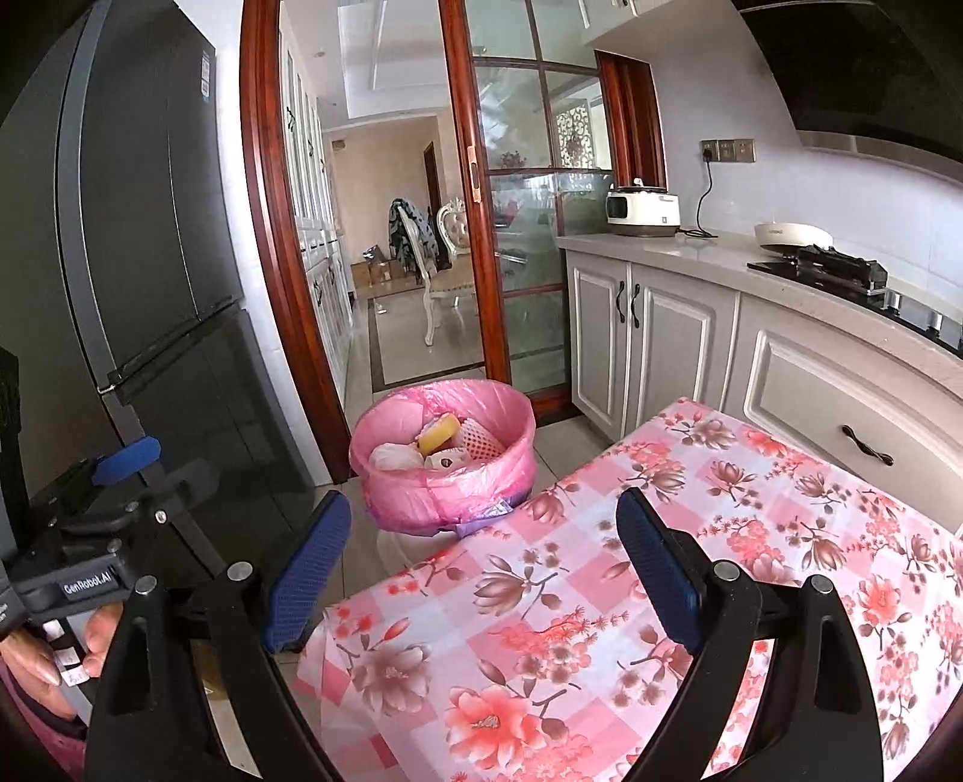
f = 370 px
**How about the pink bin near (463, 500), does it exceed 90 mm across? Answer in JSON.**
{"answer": true}

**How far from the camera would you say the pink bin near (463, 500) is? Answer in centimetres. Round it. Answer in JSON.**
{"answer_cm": 37}

